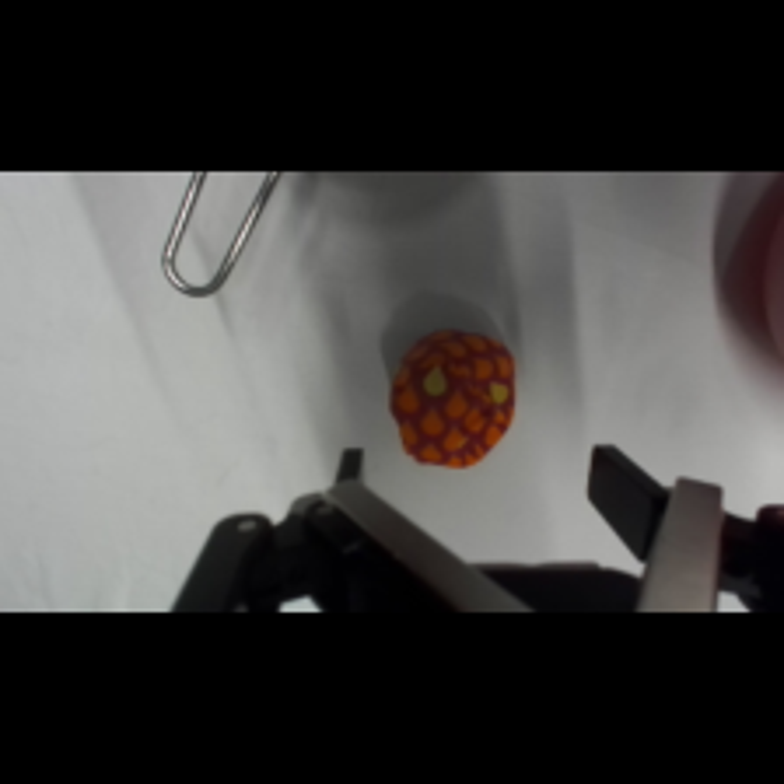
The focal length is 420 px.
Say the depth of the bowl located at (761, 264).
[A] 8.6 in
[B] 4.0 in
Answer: [A]
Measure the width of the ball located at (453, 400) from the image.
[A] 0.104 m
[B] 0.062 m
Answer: [B]
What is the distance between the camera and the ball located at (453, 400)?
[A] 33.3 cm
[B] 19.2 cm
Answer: [B]
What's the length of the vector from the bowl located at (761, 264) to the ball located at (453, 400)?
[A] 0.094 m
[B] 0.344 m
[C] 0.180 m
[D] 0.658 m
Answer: [C]
